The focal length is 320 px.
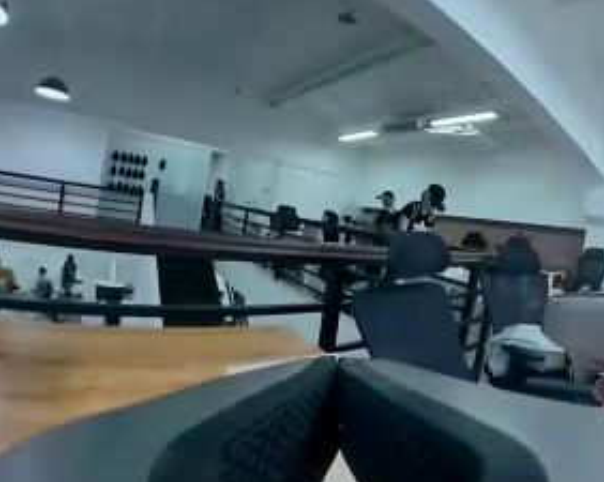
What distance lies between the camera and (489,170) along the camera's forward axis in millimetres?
5046

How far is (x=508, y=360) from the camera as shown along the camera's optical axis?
132.1 centimetres

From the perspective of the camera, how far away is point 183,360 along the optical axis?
657 millimetres

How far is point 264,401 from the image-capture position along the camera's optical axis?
0.085 m

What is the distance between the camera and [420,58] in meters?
3.831

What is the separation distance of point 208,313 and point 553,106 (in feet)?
9.376

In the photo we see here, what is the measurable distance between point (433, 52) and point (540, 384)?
4.100m

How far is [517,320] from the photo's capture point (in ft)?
5.270

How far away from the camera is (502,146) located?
4855 mm

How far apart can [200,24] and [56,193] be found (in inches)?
152.88

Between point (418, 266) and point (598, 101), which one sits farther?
point (598, 101)

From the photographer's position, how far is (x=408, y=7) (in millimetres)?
1255

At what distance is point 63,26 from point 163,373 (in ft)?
19.382

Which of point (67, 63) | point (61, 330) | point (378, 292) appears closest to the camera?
point (61, 330)

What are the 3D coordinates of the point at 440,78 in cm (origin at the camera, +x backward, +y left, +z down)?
(-422.3, -207.5, -245.0)

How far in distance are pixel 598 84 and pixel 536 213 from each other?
2217 millimetres

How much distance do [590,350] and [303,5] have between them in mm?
4201

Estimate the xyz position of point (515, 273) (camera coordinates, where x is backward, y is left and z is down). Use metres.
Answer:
(-1.703, -1.263, 0.221)

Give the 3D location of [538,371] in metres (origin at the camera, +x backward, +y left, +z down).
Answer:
(-1.174, -1.013, 0.604)

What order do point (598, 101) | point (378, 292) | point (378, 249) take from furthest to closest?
point (598, 101) → point (378, 249) → point (378, 292)

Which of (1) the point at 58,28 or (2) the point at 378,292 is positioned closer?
(2) the point at 378,292

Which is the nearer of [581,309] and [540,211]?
[581,309]

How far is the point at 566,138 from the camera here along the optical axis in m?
2.394
